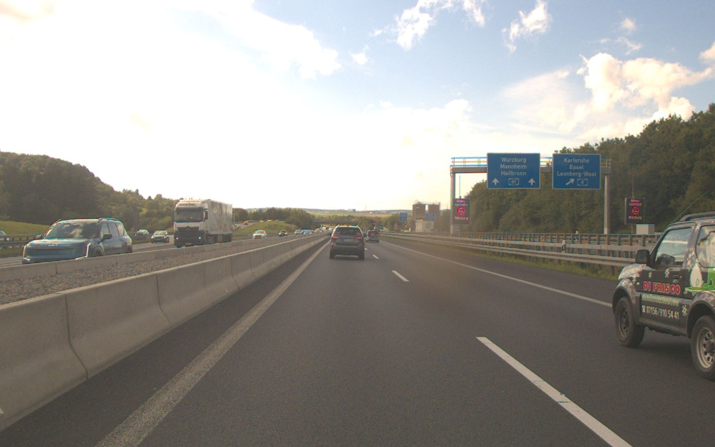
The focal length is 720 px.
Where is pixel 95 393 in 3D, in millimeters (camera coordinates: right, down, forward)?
(-2378, 1468, 6489)

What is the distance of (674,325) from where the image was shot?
850 cm

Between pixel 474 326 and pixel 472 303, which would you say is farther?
pixel 472 303

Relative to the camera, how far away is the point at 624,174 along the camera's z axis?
74.9m

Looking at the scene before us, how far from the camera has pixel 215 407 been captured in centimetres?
616

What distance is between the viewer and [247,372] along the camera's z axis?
762 cm

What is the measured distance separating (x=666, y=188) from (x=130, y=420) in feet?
239

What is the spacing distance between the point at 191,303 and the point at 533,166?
6542 centimetres

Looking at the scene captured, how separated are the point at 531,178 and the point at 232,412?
2775 inches

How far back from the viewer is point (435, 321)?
39.6 feet

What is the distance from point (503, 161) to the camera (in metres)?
73.6

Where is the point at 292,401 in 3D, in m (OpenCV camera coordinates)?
(-0.58, 1.51, 6.34)

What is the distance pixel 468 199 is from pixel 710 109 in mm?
24720

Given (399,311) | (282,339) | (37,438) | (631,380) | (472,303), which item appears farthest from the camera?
(472,303)

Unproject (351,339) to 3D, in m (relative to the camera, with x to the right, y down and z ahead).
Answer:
(-0.08, 1.54, 9.99)

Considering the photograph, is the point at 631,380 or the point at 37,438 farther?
the point at 631,380

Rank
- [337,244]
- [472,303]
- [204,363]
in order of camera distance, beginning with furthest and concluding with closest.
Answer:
[337,244] → [472,303] → [204,363]

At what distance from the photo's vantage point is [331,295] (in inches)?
659

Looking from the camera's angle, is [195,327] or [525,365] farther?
[195,327]

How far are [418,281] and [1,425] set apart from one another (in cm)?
1715

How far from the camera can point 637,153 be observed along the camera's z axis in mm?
78238

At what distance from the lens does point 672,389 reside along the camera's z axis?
279 inches

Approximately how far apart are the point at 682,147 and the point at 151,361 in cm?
7208
